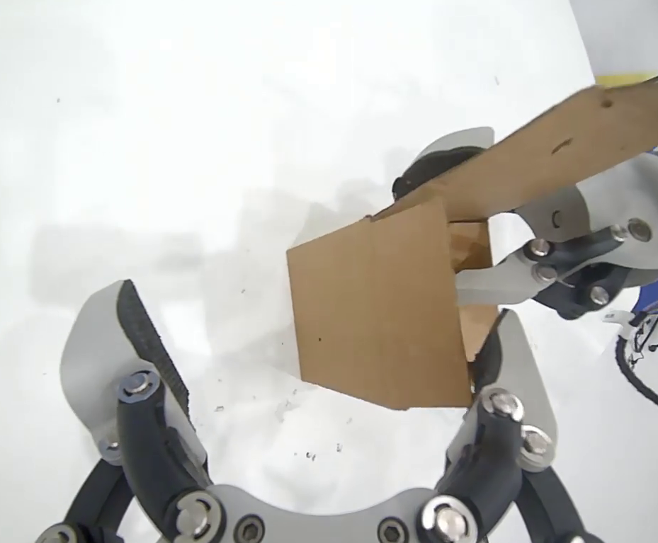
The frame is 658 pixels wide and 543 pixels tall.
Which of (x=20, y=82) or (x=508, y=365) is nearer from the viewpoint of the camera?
(x=508, y=365)

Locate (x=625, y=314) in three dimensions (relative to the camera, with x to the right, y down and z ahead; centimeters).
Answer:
(18.1, 2.6, 20.2)

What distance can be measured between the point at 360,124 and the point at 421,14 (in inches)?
5.69

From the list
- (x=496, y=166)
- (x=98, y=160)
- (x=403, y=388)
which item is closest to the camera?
(x=496, y=166)

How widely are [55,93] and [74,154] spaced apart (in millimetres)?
30

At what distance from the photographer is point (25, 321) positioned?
0.434 feet

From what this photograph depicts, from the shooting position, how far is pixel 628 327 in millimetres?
196

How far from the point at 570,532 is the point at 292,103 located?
236 mm

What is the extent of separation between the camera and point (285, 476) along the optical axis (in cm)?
18.5

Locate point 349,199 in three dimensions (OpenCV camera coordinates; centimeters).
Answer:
(1.4, -4.9, 23.6)

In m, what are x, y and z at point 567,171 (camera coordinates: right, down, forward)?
(0.074, -0.031, 0.106)

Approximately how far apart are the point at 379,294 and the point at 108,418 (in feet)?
0.331

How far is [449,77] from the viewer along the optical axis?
0.316 meters

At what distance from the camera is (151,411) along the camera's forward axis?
7.2 cm

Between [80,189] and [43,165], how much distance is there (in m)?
0.017

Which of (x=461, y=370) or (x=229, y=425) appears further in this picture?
(x=229, y=425)

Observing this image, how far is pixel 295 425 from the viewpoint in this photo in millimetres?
193

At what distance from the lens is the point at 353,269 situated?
0.153 m

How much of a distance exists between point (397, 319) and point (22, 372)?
0.513ft

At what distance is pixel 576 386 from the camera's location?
15.54 inches

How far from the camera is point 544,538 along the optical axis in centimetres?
6.6

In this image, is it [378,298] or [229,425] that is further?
[229,425]

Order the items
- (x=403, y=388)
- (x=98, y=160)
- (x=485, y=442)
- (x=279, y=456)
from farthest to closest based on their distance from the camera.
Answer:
(x=279, y=456), (x=98, y=160), (x=403, y=388), (x=485, y=442)
